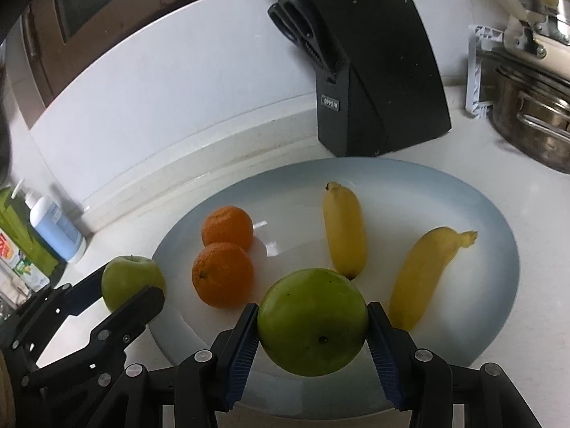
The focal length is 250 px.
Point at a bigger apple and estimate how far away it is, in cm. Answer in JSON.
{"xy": [312, 315], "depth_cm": 9.4}
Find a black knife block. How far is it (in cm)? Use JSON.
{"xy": [383, 101], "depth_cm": 22.1}
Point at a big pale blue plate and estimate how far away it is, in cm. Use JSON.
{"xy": [405, 199], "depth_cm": 21.2}
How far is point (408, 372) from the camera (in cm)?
6.9
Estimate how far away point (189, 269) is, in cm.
21.1
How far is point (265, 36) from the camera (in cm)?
22.6
